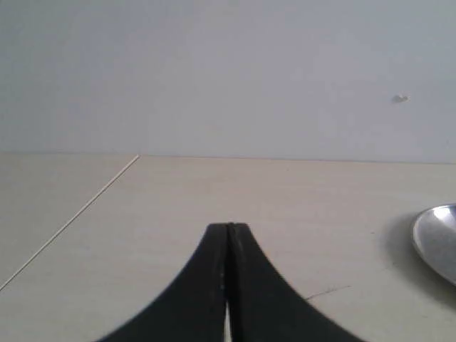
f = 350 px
(1) To grab the plate at (438, 242), do I steer left or right?
Solution: right
(2) how much further forward from the gripper tips to the plate at (438, 242)
Use millimetres.
Solution: 274 millimeters
